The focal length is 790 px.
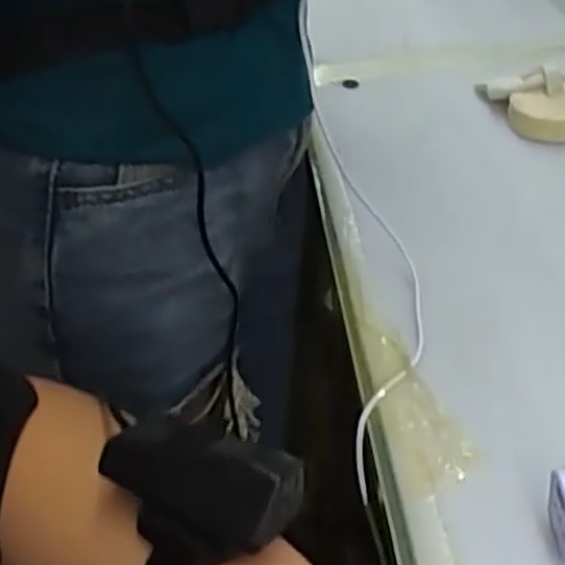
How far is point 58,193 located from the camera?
455mm

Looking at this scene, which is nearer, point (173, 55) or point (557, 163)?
point (173, 55)

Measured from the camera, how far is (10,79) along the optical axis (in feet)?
1.418

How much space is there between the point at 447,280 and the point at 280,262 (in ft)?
0.455

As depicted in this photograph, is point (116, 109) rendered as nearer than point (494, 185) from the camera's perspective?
Yes

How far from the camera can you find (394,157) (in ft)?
2.193

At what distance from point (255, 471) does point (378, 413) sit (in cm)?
14.5

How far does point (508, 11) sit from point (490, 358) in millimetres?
572

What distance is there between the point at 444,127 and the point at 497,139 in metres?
0.050

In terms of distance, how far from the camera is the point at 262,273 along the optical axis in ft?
2.072

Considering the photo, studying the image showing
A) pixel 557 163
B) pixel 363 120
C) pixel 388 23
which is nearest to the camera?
pixel 557 163

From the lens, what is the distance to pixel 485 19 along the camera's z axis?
1.001 meters

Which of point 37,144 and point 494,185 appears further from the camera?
point 494,185

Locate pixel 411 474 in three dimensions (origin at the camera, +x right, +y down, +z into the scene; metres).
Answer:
(0.061, 0.091, 0.373)

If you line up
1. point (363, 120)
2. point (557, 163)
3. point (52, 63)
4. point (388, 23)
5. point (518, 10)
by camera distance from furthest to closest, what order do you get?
point (388, 23) > point (518, 10) > point (363, 120) > point (557, 163) > point (52, 63)

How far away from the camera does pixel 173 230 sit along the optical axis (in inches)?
19.31

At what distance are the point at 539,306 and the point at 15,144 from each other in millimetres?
394

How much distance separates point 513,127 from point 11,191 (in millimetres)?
373

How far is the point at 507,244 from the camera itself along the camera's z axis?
61.3cm

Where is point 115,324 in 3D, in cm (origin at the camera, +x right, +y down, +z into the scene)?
(-10.4, 2.6, 50.3)

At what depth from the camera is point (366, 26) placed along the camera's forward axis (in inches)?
44.53

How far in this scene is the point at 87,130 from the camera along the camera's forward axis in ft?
1.456

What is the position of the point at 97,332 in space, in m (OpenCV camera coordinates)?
(-0.115, 0.031, 0.505)
